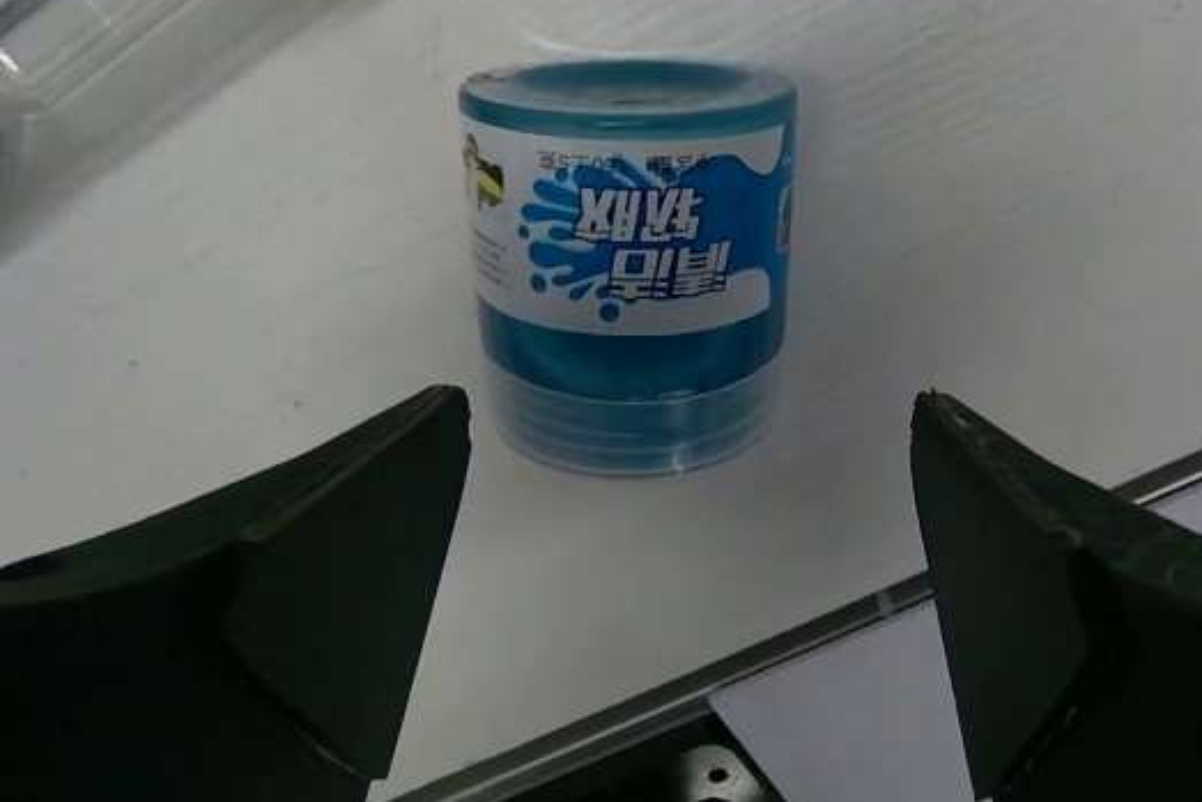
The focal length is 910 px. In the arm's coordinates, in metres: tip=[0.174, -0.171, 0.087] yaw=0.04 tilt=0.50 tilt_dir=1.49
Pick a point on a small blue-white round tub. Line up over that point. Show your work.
Small blue-white round tub: pixel (626, 265)
Spot straight below the gripper: (683, 364)
Gap right in the picture ≈ -0.009 m
Gap up in the picture ≈ 0.020 m
Picture right, in the arm's axes = (cos(yaw), sin(yaw)) = (cos(0.04), sin(0.04)) = (0.999, 0.040)
Picture up, in the arm's axes = (-sin(yaw), cos(yaw)) = (-0.040, 0.999)
Move = gap right × picture right + gap up × picture up = -0.009 × (0.999, 0.040) + 0.020 × (-0.040, 0.999) = (-0.010, 0.020) m
Target = tip + move = (0.174, -0.171) + (-0.010, 0.020) = (0.164, -0.151) m
Distance to move = √((-0.010)² + 0.020²) = 0.022 m
Lined up already (within 0.02 m)? 0.022 ≥ 0.02, so no
